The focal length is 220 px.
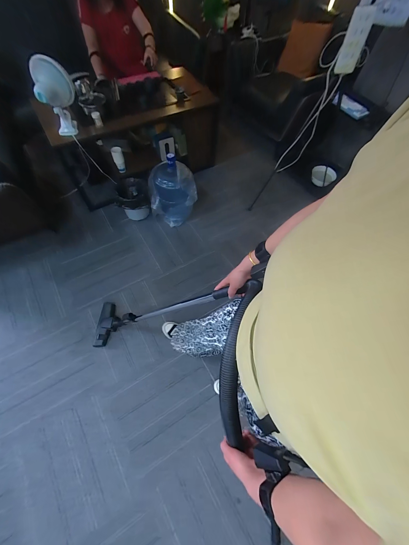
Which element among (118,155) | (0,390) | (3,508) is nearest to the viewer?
(3,508)

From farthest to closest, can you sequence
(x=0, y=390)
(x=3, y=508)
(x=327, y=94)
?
(x=327, y=94), (x=0, y=390), (x=3, y=508)

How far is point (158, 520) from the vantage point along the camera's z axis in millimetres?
1000

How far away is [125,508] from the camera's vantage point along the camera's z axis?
100.8 cm

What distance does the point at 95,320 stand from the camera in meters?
1.372

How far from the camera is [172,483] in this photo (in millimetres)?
1071

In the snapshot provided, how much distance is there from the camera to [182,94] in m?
1.664

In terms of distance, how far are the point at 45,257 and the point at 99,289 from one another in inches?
21.06

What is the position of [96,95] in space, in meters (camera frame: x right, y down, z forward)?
(-0.639, -1.042, 1.299)

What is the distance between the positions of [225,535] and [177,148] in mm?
2409

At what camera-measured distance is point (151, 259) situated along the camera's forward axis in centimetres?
157.6

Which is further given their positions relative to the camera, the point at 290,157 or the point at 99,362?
the point at 290,157

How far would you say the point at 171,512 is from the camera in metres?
1.021

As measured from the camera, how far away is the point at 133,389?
1219 millimetres

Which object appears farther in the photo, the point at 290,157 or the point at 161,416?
the point at 290,157

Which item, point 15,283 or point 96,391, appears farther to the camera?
point 15,283

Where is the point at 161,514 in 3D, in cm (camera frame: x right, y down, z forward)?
(-19.9, 110.8, 101.1)

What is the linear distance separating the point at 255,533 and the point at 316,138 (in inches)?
91.61

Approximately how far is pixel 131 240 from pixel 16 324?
0.861 metres

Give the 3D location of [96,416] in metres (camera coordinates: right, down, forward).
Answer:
(-0.564, 0.753, 1.154)

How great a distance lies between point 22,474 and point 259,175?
7.765 feet

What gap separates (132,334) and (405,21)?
248.6 cm

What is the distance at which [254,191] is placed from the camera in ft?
5.997
